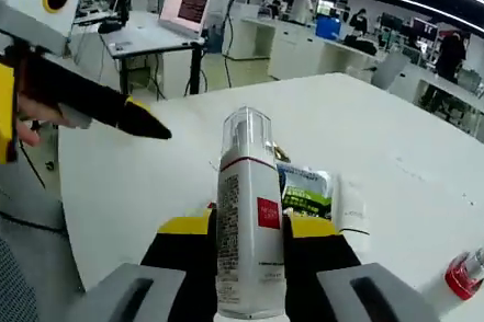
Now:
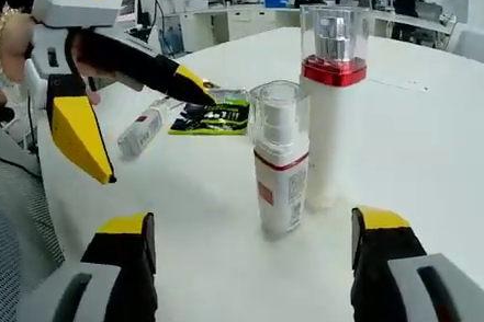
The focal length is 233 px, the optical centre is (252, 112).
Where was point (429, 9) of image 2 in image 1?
[468, 77]
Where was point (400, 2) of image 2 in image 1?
[442, 64]
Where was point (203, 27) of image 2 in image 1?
[246, 36]
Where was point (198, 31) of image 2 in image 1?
[240, 38]
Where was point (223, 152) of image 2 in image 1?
hidden
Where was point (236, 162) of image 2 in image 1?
hidden
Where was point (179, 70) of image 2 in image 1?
moved
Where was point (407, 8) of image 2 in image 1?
[448, 71]
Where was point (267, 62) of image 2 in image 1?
[335, 131]
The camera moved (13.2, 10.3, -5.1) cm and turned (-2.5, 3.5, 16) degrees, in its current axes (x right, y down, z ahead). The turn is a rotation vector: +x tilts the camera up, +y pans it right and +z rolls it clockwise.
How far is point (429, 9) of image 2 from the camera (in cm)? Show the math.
Match in image 1: (468, 77)
Lens distortion: too large to triangulate
Estimated depth ≈ 253.5 cm
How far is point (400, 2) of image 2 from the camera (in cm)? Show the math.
Match in image 1: (442, 64)
Lens distortion: too large to triangulate
Estimated depth ≈ 308.6 cm
